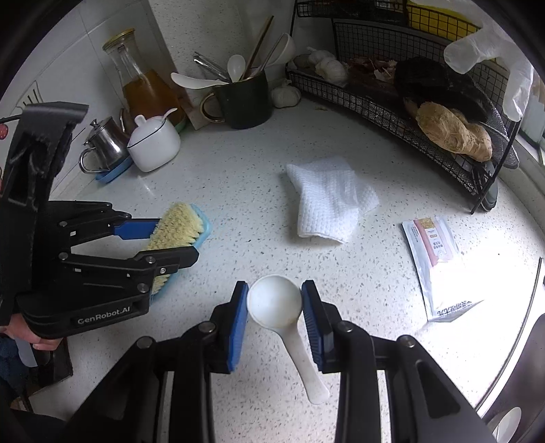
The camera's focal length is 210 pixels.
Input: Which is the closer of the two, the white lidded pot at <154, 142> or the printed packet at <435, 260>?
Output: The printed packet.
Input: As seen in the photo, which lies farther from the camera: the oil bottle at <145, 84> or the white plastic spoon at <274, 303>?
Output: The oil bottle.
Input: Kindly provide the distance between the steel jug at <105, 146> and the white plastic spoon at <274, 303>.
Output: 0.411 m.
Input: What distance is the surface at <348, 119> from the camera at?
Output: 0.275 m.
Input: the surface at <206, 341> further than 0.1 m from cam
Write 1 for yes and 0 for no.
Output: 0
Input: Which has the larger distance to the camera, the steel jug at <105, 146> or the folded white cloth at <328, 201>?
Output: The steel jug.
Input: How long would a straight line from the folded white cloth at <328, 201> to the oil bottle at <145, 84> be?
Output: 0.361 m.
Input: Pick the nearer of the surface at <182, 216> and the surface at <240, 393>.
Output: The surface at <240, 393>.
